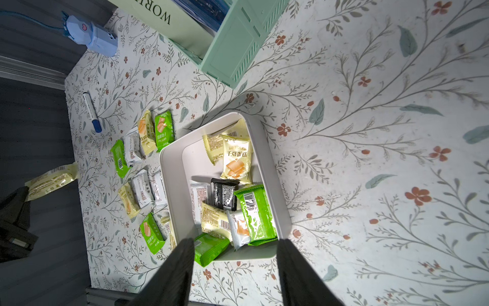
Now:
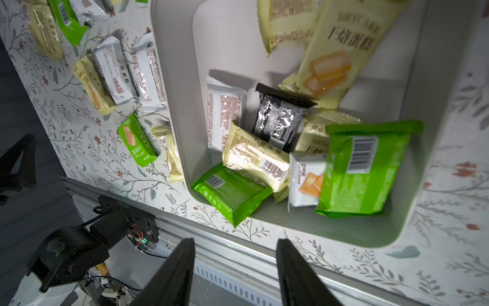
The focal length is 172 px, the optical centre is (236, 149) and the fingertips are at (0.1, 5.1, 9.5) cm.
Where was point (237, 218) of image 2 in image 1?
[204, 260]
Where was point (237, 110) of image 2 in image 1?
[205, 194]
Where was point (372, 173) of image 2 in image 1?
[260, 210]
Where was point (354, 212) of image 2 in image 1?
[265, 238]
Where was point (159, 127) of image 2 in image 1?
[165, 217]
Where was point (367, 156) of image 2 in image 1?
[252, 201]
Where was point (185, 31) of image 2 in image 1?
[177, 160]
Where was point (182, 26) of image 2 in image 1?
[177, 158]
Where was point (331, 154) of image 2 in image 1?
[239, 205]
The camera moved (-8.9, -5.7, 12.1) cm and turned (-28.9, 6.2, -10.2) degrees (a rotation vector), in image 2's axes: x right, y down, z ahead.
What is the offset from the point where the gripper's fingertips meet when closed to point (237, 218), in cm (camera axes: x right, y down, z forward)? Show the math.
Match in image 1: (204, 260)
Lens distortion: small, but non-square pixels can throw off triangulation
Depth: about 15.3 cm
Right of the camera: about 0.1 cm
Down from the camera: about 5.7 cm
From the fingertips = (right, down, depth) - fingertips = (0.1, 5.7, 15.3) - (0.1, 5.1, 9.5) = (0.0, 0.6, 5.8) cm
Would the fingertips close on that exact spot? no
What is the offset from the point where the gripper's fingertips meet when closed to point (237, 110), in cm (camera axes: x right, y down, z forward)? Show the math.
Match in image 1: (205, 194)
Lens distortion: small
Corrected for the turn = (205, 194) rotated by (28.9, -6.2, 10.2) degrees = (185, 97)
Disparity in x = 185 - 237 = -52 px
Pixels from centre = 185 - 236 = -51 px
Depth = (focal length * move right - pixels from centre * move ahead) / disparity = (172 * (-8.9) - (-51) * 12.1) / (-52) = (-1530.8 - (-617.1)) / (-52) = -913.7 / (-52) = 17.6 cm
Right of the camera: about 0.1 cm
Down from the camera: about -3.8 cm
From the fingertips = (right, down, depth) - fingertips = (0.1, -3.8, 17.6) - (0.1, 5.1, 9.5) = (0.0, -8.9, 8.1) cm
Would the fingertips close on that exact spot? no
